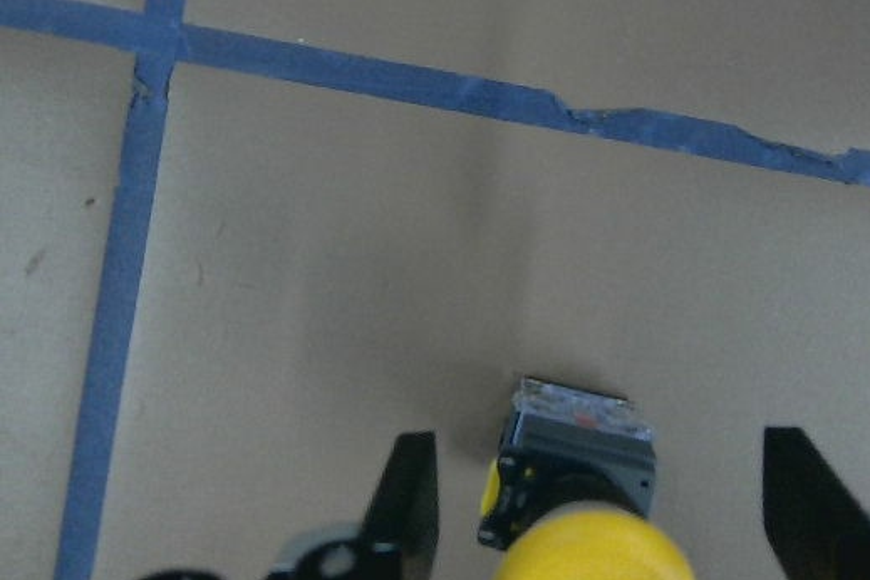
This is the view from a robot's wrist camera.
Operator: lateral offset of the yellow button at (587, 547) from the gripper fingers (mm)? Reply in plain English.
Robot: 3 millimeters to the left, approximately.
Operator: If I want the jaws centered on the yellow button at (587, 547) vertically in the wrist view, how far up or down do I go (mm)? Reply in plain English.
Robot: You need 5 millimeters down.
